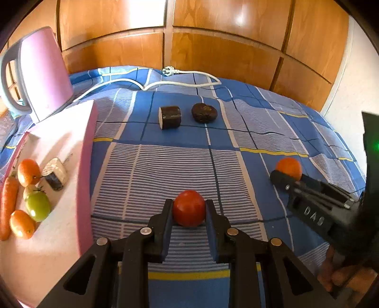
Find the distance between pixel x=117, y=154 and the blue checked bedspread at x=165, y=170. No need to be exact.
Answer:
around 7 centimeters
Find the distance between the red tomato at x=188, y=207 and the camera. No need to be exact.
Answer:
around 11 centimeters
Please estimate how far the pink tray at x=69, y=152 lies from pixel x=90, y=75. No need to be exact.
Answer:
around 33 centimeters
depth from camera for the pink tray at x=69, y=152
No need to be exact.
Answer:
around 16 centimeters
